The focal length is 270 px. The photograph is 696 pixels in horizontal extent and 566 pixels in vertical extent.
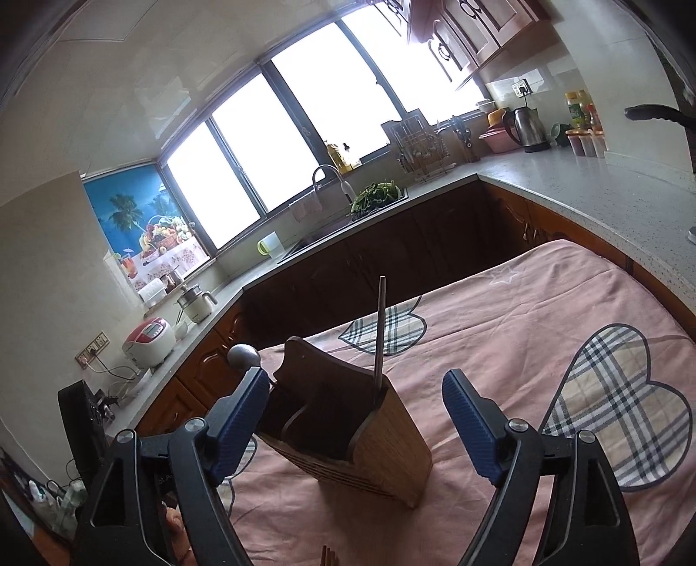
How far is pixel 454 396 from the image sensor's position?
0.103m

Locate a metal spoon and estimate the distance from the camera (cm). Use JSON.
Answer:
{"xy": [244, 356], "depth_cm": 25.4}

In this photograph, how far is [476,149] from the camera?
50.79 inches

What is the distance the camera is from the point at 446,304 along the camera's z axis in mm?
463

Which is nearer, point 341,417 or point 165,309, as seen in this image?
point 341,417

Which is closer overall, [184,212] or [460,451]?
[460,451]

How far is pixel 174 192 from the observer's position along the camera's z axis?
1970 mm

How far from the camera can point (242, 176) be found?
190.5 cm

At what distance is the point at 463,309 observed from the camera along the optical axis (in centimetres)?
42.4

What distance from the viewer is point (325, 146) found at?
1.716 meters

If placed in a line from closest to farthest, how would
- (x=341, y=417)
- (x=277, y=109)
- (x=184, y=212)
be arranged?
(x=341, y=417) → (x=277, y=109) → (x=184, y=212)

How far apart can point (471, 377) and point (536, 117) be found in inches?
50.01

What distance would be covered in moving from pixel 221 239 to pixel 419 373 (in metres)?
2.387

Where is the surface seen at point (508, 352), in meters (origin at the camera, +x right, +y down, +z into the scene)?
(0.201, 0.070, 0.301)

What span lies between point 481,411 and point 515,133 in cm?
142.6

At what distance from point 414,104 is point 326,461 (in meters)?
2.009

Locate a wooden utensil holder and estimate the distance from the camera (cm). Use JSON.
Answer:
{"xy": [392, 436], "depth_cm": 18.4}

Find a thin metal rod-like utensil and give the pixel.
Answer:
(379,331)

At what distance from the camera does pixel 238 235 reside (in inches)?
84.76

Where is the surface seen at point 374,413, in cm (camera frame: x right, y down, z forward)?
(1.5, 8.0, 17.5)
